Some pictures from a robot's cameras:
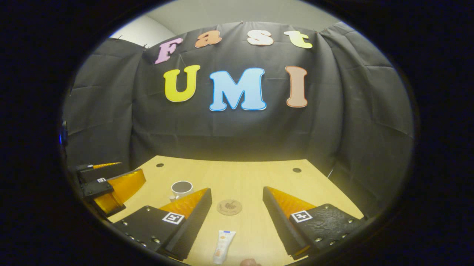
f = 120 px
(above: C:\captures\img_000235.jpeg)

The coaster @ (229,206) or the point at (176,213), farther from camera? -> the coaster @ (229,206)
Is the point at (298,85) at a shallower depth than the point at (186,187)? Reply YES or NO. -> NO
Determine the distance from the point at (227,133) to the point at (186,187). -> 19.2 in
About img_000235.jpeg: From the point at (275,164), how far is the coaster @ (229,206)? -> 17.8 in
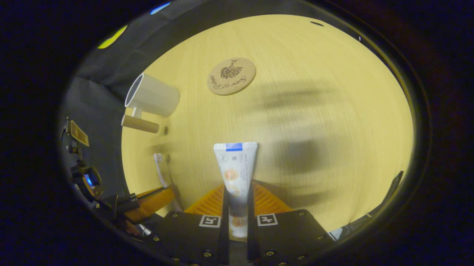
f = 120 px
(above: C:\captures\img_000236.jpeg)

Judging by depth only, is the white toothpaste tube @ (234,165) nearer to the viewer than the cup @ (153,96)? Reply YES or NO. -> YES
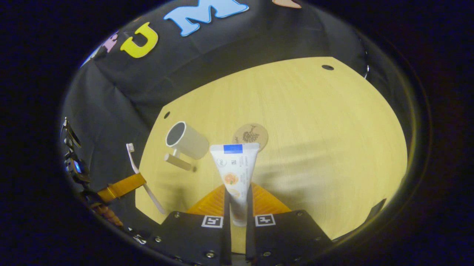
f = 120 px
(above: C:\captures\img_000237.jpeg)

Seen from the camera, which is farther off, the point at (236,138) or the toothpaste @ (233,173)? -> the point at (236,138)
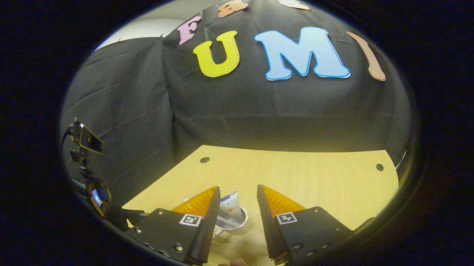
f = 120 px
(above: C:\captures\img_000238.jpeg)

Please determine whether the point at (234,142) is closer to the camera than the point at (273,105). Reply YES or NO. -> NO
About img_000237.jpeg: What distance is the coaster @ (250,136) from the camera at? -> 12.1 in
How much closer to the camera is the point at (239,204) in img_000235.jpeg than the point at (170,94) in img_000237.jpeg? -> 12.9 in
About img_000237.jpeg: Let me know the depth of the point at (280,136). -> 10.9 in
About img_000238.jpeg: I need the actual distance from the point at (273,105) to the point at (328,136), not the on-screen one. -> 11.8 in
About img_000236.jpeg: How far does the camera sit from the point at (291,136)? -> 5.6 in
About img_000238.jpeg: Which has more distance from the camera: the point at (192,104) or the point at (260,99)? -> the point at (192,104)
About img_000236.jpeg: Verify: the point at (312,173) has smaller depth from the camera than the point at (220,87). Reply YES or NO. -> YES
